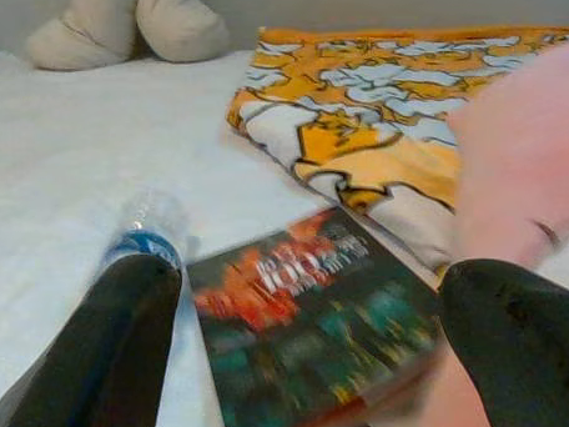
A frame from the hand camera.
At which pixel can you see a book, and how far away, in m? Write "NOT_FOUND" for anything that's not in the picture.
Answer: (306, 330), 0.311 meters
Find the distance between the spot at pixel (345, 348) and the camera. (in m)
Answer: Approx. 0.286 meters
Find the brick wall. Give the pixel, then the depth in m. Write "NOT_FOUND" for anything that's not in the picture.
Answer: NOT_FOUND
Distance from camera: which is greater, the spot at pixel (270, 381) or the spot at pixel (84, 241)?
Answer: The spot at pixel (84, 241)
